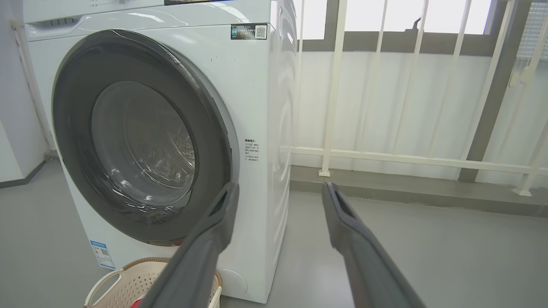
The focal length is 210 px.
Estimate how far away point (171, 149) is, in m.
0.519
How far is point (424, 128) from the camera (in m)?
1.160
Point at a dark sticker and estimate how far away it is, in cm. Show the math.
Location: (248, 31)
Opposite edges: (230, 31), (266, 31)
Size in the image = 266 - 230 = 36 px
True size ≈ 6.5 cm
Depth = focal length · true size / size in the image = 210 · 6.5 / 36 = 37.9 cm
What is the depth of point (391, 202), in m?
1.173
